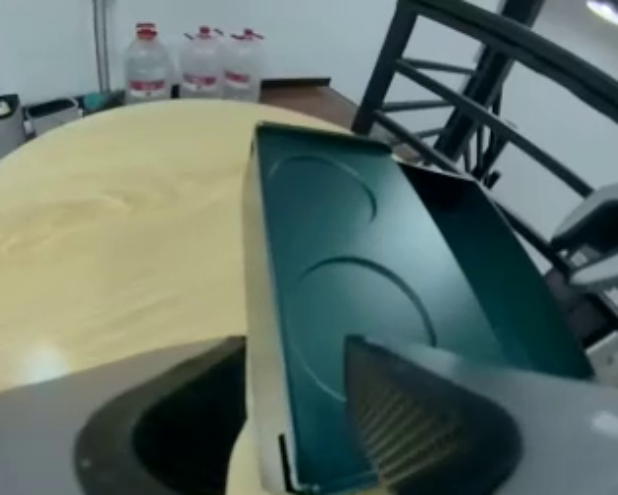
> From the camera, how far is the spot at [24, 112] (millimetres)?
901 millimetres
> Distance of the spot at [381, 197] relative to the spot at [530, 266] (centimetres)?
17.2 centimetres
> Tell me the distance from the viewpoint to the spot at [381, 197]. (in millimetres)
222 millimetres
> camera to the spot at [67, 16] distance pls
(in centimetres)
85.1 centimetres
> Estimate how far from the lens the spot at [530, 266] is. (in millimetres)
255 millimetres
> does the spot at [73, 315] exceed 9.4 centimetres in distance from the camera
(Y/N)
Y
